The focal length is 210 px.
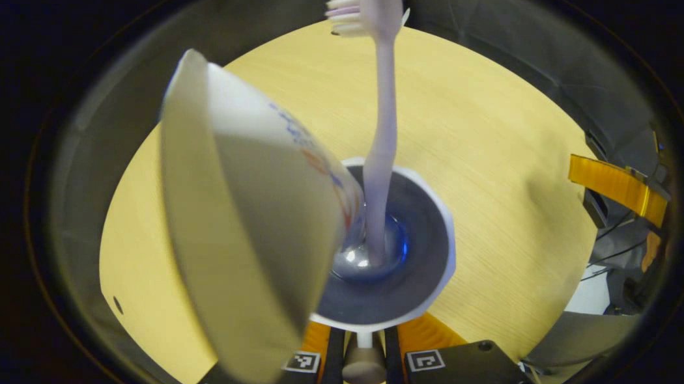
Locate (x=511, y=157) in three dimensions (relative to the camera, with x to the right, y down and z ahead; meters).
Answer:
(0.260, -0.070, 0.242)

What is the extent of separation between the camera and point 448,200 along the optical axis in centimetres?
23.7

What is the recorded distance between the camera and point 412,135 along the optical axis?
27.1 cm

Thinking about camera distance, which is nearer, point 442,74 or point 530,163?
point 530,163

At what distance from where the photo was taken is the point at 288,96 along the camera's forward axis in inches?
12.69

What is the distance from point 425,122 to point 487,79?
0.23m

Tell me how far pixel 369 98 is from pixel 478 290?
13.98 inches

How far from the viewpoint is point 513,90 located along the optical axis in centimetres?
28.0

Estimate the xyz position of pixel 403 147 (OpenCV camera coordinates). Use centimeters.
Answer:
(8.1, -7.0, 26.7)

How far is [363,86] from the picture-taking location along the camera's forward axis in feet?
1.01

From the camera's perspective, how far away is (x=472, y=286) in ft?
0.66

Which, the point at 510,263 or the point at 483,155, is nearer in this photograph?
the point at 510,263

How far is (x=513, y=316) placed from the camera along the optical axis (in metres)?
0.17

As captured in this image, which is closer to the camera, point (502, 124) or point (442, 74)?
point (502, 124)

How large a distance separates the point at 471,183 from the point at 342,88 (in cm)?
26.3

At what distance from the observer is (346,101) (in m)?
0.30

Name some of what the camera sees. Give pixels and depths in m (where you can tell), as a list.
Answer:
- pale wooden desk (481,142): 0.255 m
- cup (432,278)
- toothbrush (382,129)
- toothpaste (240,233)
